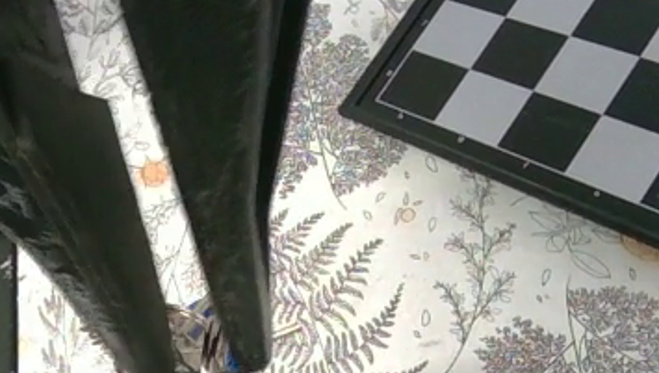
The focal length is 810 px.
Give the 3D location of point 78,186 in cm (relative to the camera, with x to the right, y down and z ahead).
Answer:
(-4.5, 0.0, 14.1)

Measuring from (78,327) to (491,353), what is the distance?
23.2 cm

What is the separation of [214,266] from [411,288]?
0.292m

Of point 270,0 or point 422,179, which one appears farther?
point 422,179

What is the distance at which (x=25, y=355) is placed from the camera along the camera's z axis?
17.84 inches

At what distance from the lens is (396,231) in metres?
0.433

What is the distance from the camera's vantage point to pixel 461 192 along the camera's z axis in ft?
1.429

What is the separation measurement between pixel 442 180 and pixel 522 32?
87mm

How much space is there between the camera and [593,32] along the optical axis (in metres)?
0.437

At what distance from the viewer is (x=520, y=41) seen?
446 millimetres

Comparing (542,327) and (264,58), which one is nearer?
(264,58)

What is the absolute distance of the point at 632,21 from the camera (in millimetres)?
435

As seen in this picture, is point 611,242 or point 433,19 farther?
point 433,19

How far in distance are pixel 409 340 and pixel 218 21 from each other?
0.320m

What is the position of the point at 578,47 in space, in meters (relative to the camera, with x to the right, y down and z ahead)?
(0.122, -0.068, 0.435)

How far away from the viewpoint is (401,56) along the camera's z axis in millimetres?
462

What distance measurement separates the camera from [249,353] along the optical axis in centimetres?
15.2

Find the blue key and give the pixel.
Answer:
(216,336)
